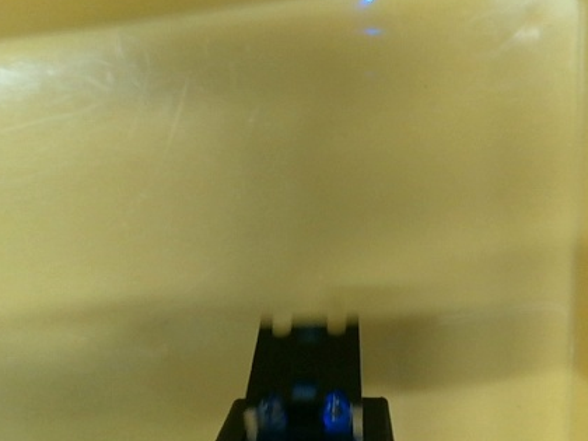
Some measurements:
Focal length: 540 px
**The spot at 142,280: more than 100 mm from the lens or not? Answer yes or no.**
Yes.

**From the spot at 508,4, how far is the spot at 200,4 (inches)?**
3.2 in.

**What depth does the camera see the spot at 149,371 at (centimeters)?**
20.2 cm.

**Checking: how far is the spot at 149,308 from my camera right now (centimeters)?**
19.1 cm.

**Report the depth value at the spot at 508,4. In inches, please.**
5.3 in.

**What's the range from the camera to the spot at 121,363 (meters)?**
0.202 m.

